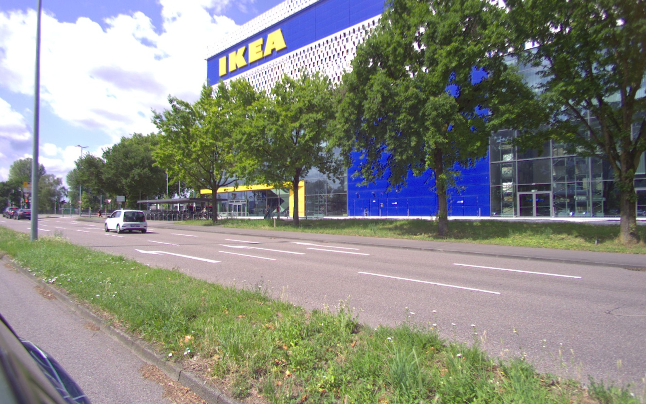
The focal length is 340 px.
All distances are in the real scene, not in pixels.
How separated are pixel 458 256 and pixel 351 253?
4064 millimetres

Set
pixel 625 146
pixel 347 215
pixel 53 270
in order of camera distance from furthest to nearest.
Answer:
pixel 347 215 > pixel 625 146 > pixel 53 270

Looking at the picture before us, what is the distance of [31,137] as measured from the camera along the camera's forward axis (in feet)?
38.4

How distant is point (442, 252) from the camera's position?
13781 millimetres

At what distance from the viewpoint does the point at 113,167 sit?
154 ft

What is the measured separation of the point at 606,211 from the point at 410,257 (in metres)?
25.2

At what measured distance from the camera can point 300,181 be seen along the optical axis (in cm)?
2704

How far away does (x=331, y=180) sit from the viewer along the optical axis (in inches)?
1166

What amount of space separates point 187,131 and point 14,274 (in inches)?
1079

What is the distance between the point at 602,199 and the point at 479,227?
14.3 m

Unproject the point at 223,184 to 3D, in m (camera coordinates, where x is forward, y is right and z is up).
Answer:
(34.48, -9.70, 1.61)

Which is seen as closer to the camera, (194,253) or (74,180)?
(194,253)

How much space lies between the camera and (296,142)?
27.5m

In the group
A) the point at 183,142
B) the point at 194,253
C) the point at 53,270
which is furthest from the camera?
the point at 183,142

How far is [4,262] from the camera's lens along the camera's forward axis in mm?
9004

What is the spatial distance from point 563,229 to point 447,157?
7.55 m

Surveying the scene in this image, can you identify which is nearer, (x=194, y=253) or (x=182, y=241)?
(x=194, y=253)

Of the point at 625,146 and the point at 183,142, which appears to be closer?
the point at 625,146

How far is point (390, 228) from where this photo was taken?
80.0 feet

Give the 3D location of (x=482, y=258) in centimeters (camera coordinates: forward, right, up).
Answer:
(1185, 580, -199)

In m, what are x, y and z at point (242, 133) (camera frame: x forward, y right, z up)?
(23.13, -5.18, 4.50)

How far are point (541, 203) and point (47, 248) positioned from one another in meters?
34.4

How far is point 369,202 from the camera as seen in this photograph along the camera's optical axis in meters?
41.0
